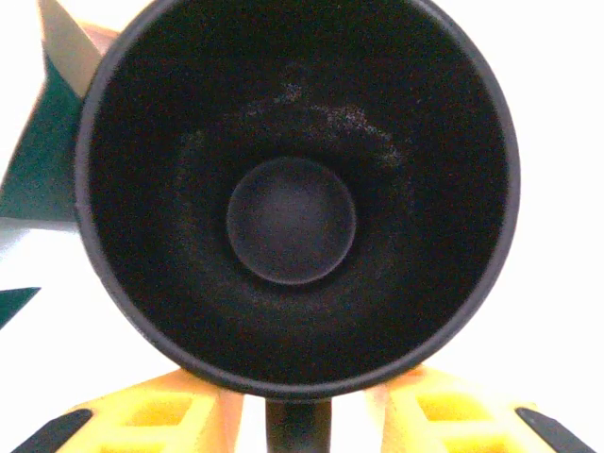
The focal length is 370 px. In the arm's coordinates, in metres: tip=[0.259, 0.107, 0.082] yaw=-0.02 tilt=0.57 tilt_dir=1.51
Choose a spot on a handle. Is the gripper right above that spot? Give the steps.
Handle: at (298, 427)
Where the gripper would land: (304, 370)
Offset right in the image ≈ -0.002 m
Offset up in the image ≈ -0.010 m
Image right, in the arm's axes = (cos(yaw), sin(yaw)) = (cos(-0.02), sin(-0.02)) = (1.000, -0.020)
Image up, in the arm's axes = (-sin(yaw), cos(yaw)) = (0.020, 1.000)
Move = offset right × image right + offset up × image up = -0.002 × (1.000, -0.020) + (-0.010) × (0.020, 1.000) = (-0.002, -0.010) m
Goal = tip + move = (0.259, 0.107) + (-0.002, -0.010) = (0.257, 0.097) m
Length of the move = √((-0.002)² + (-0.010)²) = 0.010 m
Lined up (within 0.02 m)? 0.010 < 0.02, so yes
